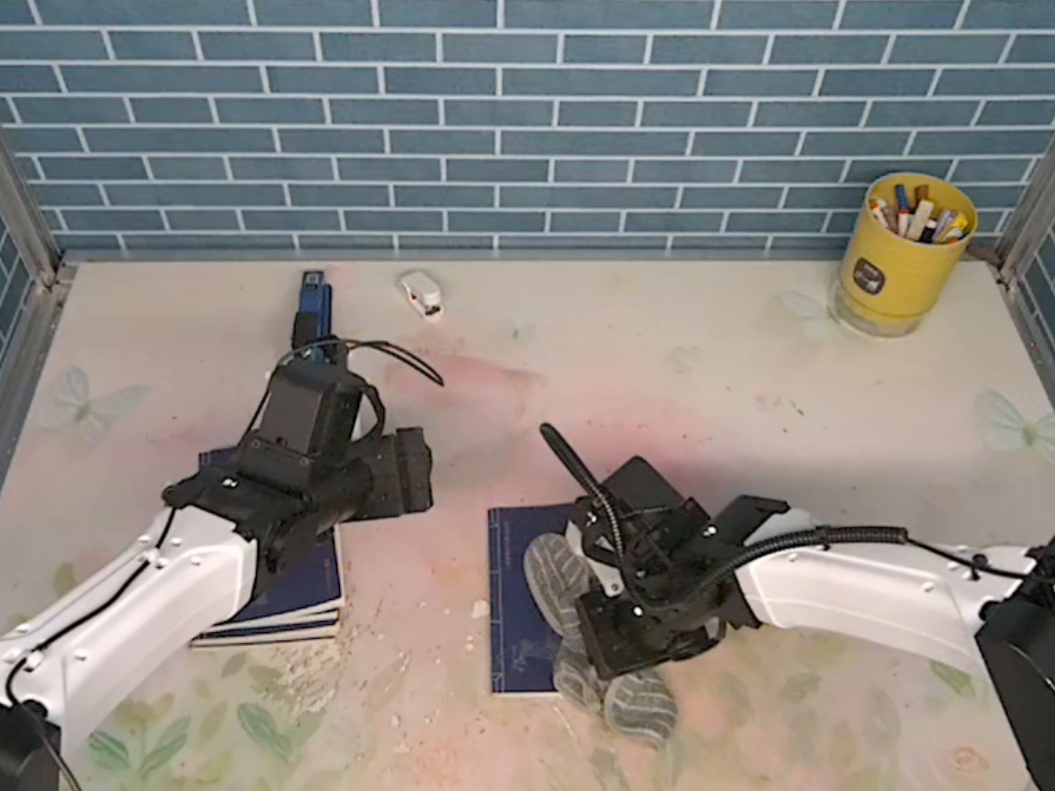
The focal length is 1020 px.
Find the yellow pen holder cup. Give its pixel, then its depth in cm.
(902, 266), 108.7 cm
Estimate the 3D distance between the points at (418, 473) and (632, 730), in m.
0.287
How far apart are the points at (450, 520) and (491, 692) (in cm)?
18.0
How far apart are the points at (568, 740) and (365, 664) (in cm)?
19.1
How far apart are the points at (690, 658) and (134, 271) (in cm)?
79.9
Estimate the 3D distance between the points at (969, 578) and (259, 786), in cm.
59.5
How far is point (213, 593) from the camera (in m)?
0.579
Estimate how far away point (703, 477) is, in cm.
105.5
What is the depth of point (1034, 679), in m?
0.470
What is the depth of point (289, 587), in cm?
90.2
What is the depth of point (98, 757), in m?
0.862
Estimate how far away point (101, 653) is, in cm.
49.5
